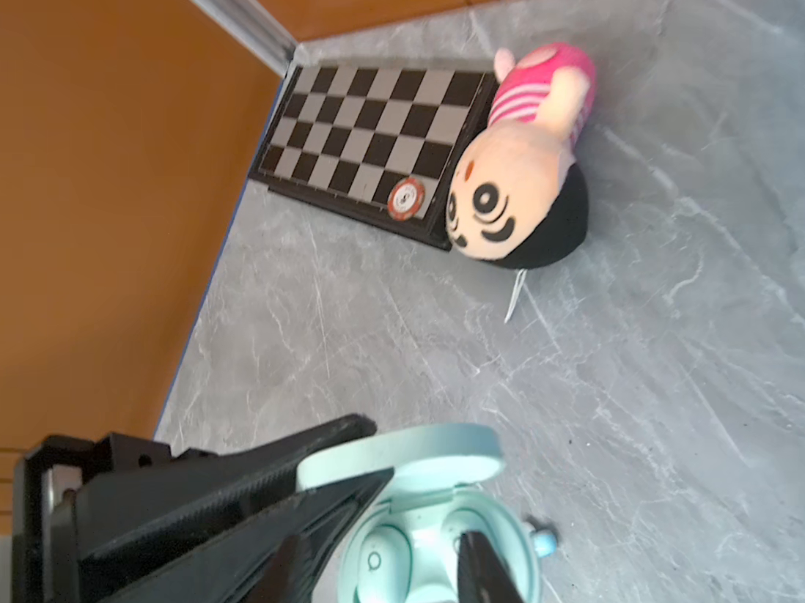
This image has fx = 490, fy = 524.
As seen from the camera, a string stretched from the plush doll to the gripper would run in which direction, left or right?
left
To make 'the lid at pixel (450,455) is ___ the camera than the plush doll' false, which would you put in the blank, farther from or closer to?
farther from
Measuring distance in pixels from the image's bottom edge, which of the plush doll or the lid is farther?
the plush doll
If two balls were rolled at equal speed straight from the camera, one to the plush doll and one to the lid, which object would be hit first, the plush doll or the lid?
the lid
